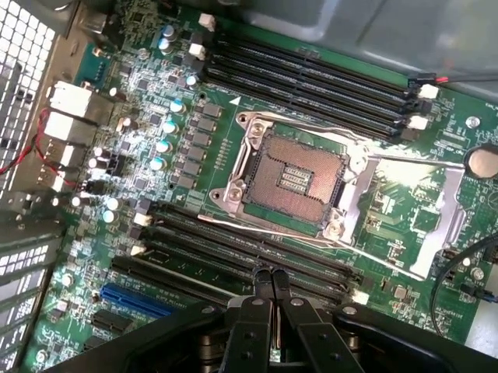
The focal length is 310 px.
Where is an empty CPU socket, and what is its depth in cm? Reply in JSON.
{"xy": [291, 175], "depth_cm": 20.8}
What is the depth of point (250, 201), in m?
0.208
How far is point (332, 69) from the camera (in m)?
0.204
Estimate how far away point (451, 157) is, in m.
0.202
